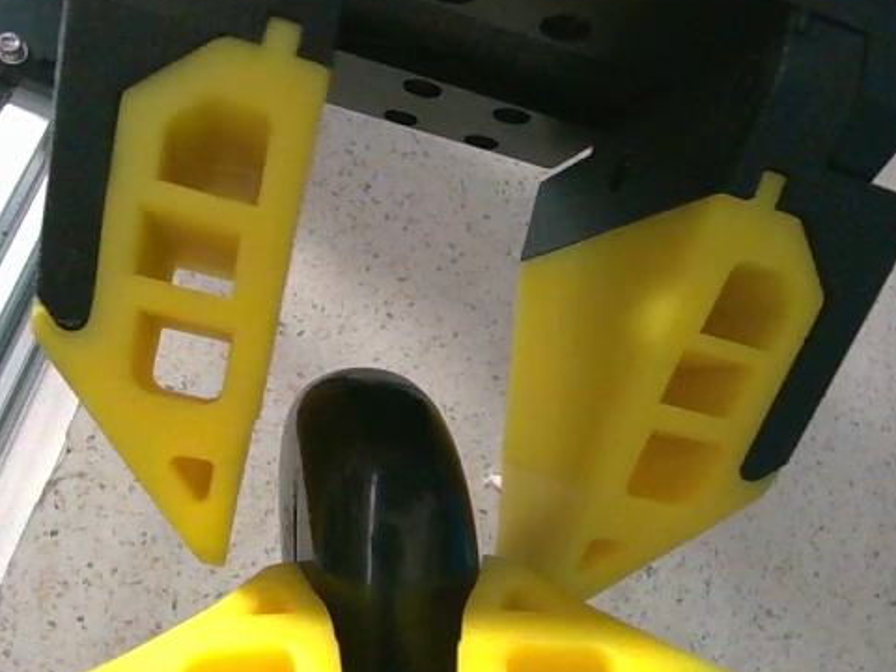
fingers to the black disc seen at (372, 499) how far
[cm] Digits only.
2

